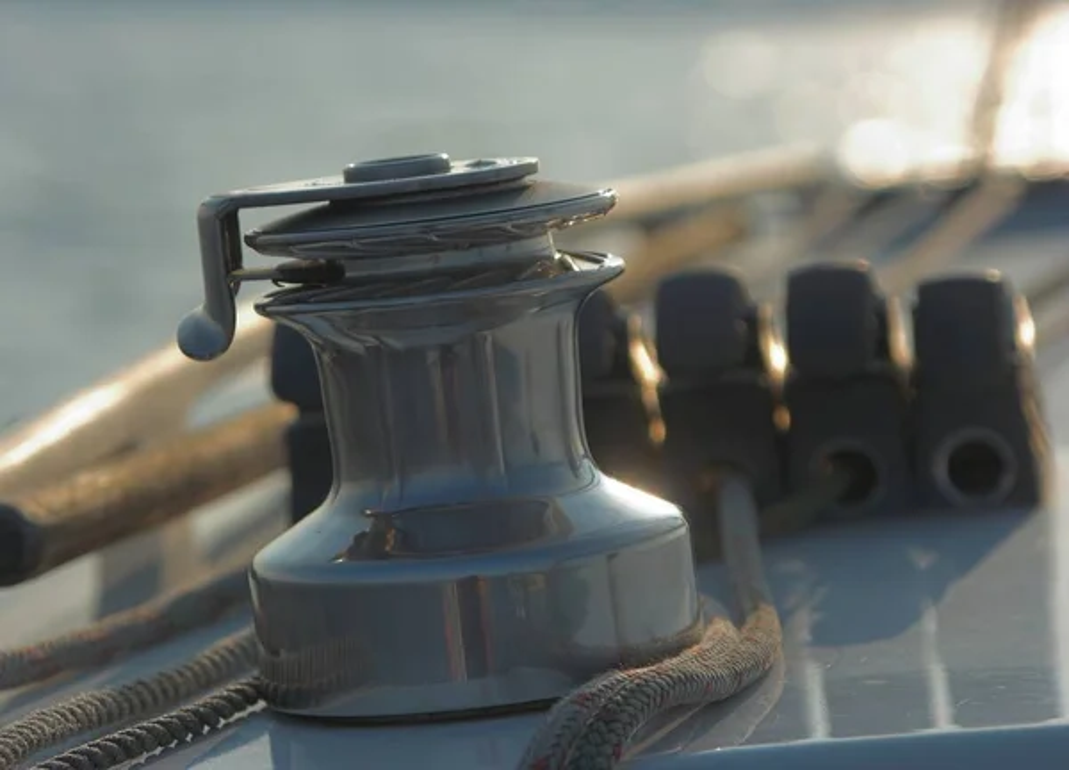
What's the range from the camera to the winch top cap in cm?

96.8 cm.

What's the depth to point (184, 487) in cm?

131.6 cm.

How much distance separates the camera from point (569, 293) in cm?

100.1 cm.

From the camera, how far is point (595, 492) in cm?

101.5 cm.

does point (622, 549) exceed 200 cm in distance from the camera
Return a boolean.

False

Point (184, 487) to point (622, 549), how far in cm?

36.2 cm.

